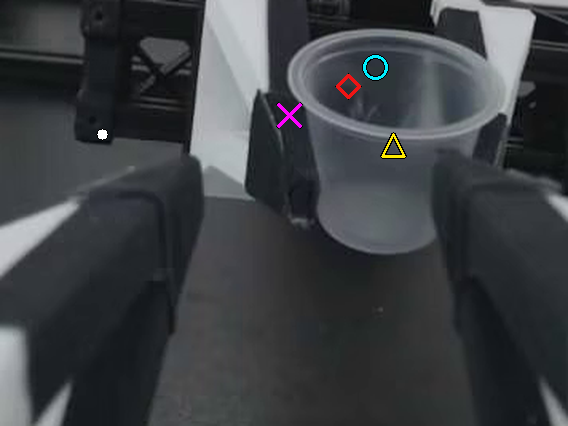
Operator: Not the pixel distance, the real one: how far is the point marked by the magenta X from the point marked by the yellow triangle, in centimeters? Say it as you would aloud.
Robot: three centimetres
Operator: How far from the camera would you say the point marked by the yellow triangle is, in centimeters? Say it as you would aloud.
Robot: twenty-one centimetres
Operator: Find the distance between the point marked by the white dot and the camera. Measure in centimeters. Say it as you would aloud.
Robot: thirty-one centimetres
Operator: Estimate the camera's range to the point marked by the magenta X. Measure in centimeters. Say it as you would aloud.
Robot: twenty-three centimetres
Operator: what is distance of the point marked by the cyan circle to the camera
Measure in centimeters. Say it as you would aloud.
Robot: twenty-four centimetres
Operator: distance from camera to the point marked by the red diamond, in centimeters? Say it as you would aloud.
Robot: twenty-four centimetres
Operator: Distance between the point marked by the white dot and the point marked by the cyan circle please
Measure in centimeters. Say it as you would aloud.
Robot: ten centimetres
